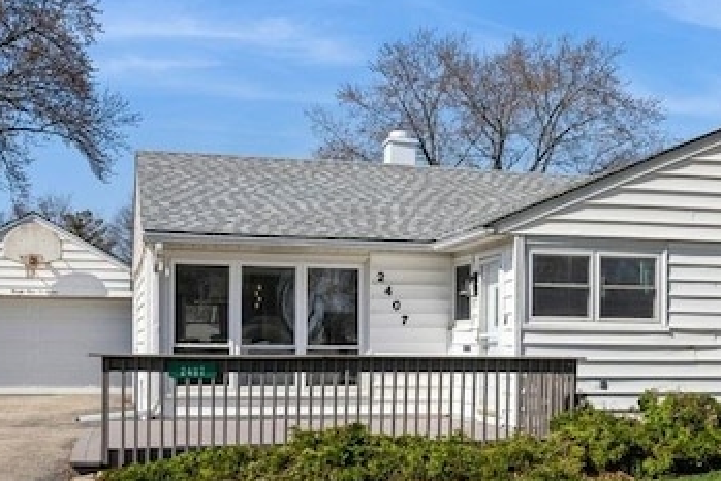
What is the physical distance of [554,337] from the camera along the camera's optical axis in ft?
39.0

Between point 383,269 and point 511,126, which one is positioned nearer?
point 383,269

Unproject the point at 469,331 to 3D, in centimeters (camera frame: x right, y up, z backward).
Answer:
(145, -120, -1365)

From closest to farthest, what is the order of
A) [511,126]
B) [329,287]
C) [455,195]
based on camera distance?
[329,287] → [455,195] → [511,126]

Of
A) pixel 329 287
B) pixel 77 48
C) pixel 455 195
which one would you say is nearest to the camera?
pixel 329 287

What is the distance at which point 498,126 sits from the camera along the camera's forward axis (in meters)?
37.5

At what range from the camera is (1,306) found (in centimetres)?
2270

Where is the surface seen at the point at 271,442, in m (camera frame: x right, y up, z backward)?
(-0.88, -2.02, -10.28)

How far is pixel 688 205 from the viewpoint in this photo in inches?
490

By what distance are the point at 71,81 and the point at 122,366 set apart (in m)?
20.1

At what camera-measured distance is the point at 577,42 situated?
124 ft

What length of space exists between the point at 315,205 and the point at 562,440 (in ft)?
21.0

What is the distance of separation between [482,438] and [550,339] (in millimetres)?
1718

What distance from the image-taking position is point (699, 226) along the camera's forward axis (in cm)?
1244

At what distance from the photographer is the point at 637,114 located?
3746cm

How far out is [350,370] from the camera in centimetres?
1016

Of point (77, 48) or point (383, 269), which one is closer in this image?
point (383, 269)

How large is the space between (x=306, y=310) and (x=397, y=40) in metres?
26.5

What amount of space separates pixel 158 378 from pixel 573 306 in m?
5.27

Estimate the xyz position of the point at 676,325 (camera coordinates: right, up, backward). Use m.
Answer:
(3.79, -1.01, -12.27)

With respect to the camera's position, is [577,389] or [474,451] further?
[577,389]

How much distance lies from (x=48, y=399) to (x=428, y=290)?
1020cm

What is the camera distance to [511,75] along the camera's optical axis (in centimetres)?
3734
